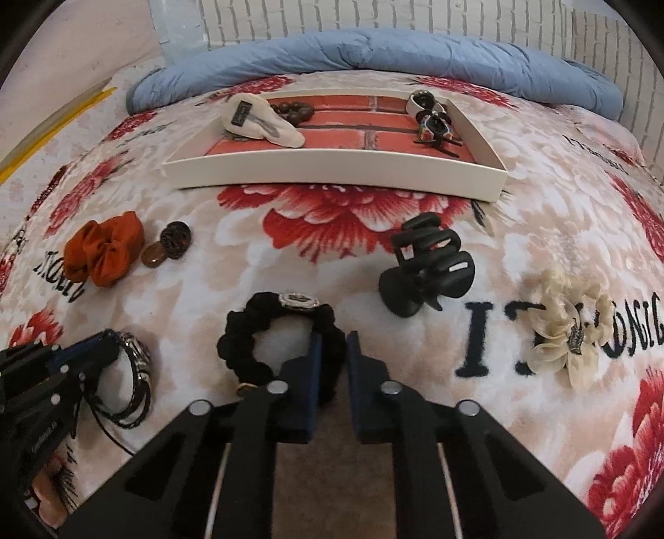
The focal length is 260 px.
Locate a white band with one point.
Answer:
[423, 102]

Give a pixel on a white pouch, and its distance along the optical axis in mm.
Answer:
(262, 118), 262 mm

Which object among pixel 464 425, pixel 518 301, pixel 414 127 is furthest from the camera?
pixel 414 127

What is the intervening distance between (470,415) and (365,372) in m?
0.04

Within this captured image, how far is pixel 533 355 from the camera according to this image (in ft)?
0.35

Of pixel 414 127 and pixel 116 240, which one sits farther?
pixel 414 127

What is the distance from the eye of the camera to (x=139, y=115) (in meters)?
0.69

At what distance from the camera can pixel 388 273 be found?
150 millimetres

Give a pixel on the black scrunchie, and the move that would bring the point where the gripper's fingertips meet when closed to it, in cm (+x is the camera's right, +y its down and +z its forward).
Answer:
[282,336], offset (-2.8, -0.2, 0.3)

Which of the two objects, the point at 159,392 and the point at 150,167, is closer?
the point at 159,392

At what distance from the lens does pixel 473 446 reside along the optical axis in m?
0.05

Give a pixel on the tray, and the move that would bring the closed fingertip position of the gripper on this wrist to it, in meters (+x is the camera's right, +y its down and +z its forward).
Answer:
(332, 170), offset (-0.002, -0.120, 0.069)

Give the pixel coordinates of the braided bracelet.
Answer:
(139, 373)

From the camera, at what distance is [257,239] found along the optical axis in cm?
18.1

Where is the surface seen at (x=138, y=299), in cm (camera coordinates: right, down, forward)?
(-15.1, 2.1, 15.5)

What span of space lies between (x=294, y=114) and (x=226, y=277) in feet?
0.84

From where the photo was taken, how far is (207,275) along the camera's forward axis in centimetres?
16.4

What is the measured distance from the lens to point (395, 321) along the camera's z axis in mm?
137

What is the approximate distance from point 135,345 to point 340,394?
0.12m

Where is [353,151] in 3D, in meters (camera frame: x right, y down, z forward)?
(0.015, -0.092, 0.180)

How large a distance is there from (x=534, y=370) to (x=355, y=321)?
0.364 feet

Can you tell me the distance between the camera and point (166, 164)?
206mm
